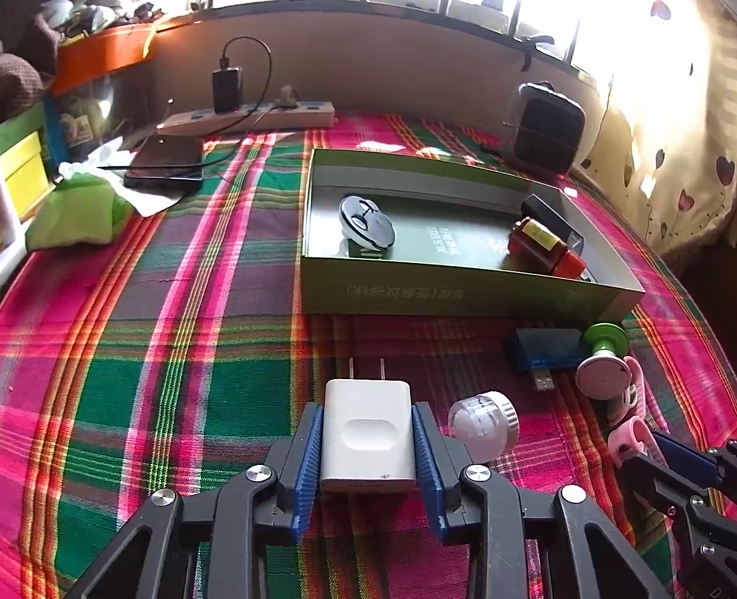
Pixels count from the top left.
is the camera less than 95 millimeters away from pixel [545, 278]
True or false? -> False.
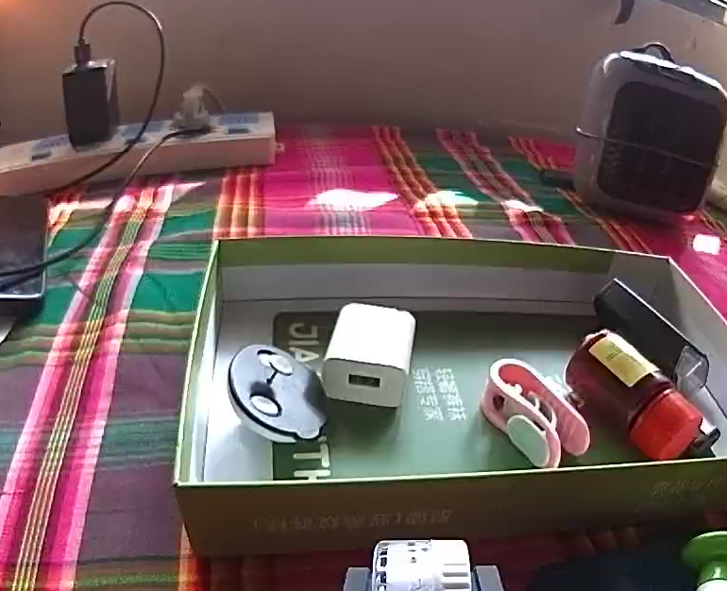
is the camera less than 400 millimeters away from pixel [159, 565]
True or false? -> True.
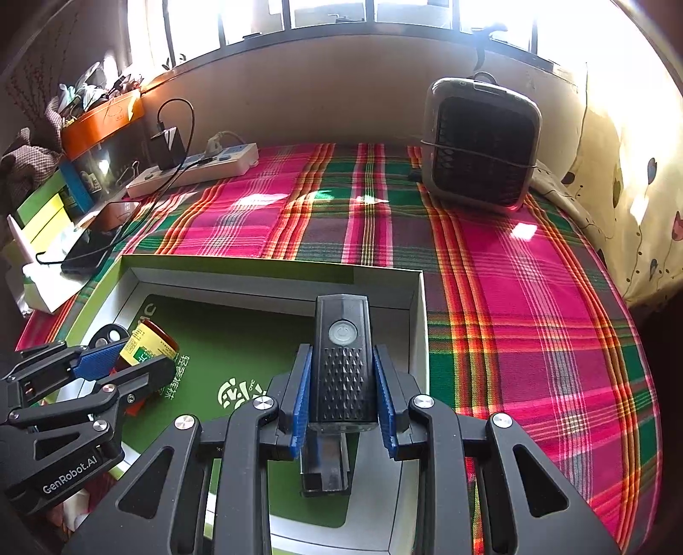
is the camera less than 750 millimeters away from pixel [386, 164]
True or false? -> True.
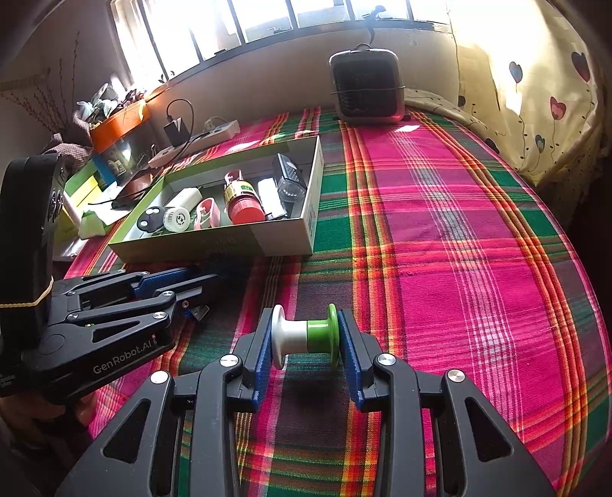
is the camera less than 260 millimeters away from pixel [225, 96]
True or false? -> False.
